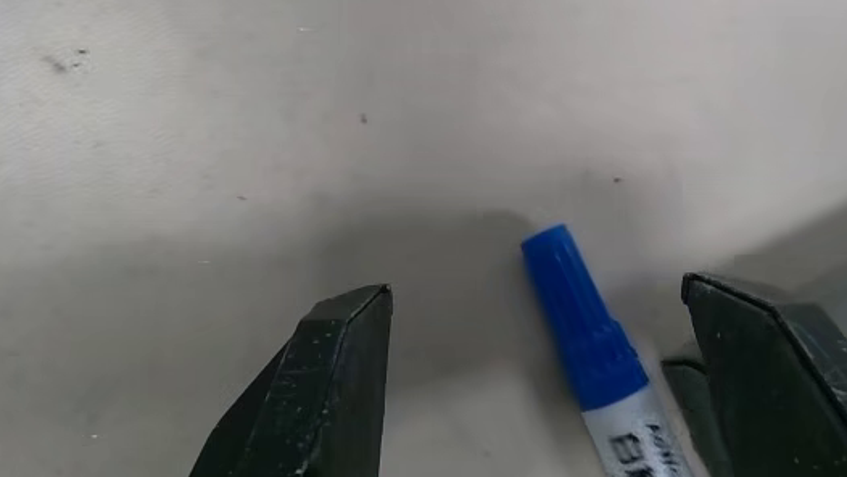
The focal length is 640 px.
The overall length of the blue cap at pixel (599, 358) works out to 3.2 cm.
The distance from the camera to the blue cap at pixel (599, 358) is 10.9 cm.
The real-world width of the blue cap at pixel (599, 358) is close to 1.0 cm.
